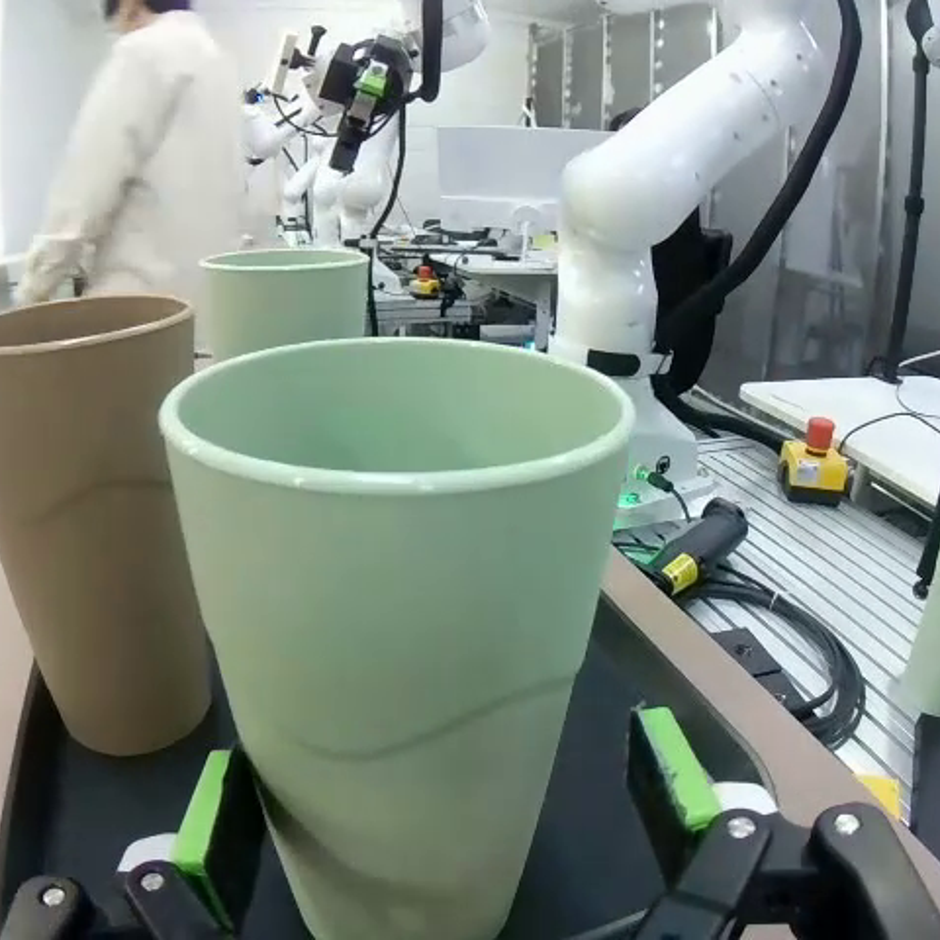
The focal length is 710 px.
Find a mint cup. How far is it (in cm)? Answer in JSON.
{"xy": [398, 504], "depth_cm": 9.3}
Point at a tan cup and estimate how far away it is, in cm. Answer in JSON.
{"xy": [61, 386], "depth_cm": 16.9}
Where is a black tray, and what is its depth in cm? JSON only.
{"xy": [79, 803], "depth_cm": 21.4}
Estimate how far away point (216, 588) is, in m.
0.112
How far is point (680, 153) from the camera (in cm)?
60.5
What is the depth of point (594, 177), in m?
0.639
